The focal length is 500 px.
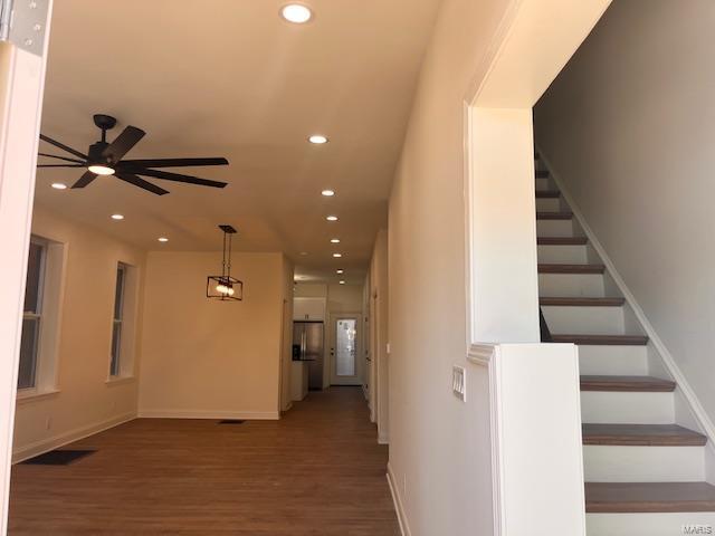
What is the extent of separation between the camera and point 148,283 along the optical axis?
852cm

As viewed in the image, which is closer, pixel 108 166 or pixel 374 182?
pixel 108 166

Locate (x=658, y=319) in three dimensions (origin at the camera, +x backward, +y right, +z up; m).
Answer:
(-2.54, 1.52, -0.26)

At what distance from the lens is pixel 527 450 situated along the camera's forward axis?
1.22 metres

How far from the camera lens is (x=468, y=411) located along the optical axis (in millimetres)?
1579

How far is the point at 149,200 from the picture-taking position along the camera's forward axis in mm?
5469

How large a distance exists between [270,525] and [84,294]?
4.45 meters

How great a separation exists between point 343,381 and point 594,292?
11.9m

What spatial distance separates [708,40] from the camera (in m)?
2.10

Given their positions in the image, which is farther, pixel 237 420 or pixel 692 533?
pixel 237 420

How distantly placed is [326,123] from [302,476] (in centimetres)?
335

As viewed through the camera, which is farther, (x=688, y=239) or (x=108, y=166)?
(x=108, y=166)

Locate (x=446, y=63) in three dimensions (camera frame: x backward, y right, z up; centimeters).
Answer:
(-205, 36, 84)

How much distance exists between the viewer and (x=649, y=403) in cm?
237

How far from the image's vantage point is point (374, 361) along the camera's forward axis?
313 inches

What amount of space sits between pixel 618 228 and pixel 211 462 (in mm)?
4537

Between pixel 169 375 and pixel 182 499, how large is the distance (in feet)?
14.9

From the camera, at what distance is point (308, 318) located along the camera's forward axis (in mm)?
14141

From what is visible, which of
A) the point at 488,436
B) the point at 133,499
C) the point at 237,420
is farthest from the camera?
the point at 237,420

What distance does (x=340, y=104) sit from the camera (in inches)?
126

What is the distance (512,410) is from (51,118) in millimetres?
3585

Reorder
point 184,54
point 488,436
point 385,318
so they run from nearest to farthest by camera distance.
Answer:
point 488,436
point 184,54
point 385,318

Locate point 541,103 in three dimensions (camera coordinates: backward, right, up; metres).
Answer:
(-4.15, 1.52, 1.36)
